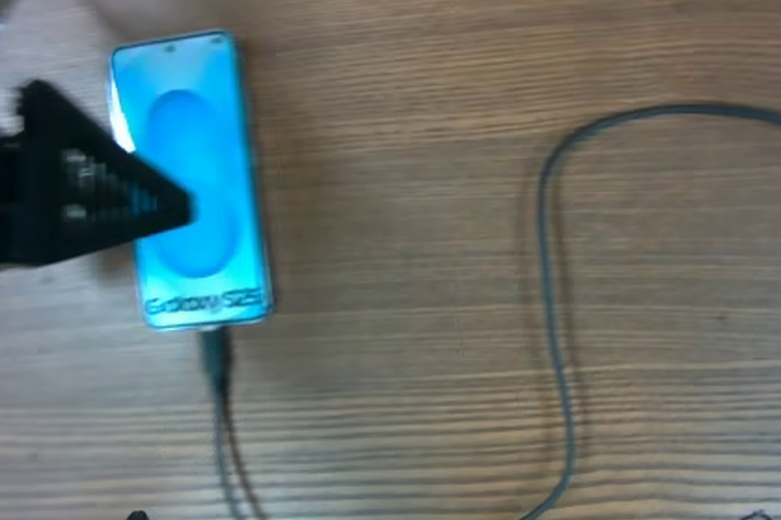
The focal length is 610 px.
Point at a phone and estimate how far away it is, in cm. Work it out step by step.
Position in the image: (176, 81)
Endpoints: (167, 39), (210, 325)
Span in pixels = sqrt((210 - 167)^2 + (325 - 39)^2) = 289 px
Real span ≈ 14.5 cm
Distance from the camera = focal length * real span / span in pixels = 610 * 14.5 / 289 = 30.6 cm
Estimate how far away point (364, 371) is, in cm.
32.0
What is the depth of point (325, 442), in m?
0.33
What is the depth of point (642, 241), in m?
0.30
